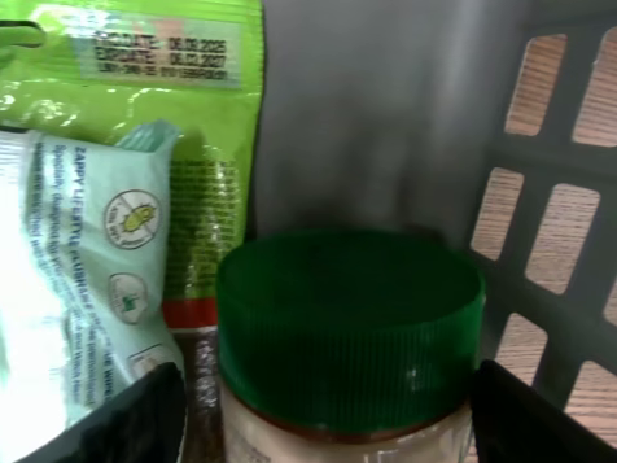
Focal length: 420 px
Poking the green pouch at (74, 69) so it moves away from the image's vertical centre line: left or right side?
right
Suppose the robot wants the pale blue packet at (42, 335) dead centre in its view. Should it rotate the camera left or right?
left
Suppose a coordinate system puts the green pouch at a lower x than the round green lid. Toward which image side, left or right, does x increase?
right
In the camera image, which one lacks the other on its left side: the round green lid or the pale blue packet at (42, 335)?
the pale blue packet
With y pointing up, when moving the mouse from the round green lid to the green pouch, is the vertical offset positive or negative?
positive
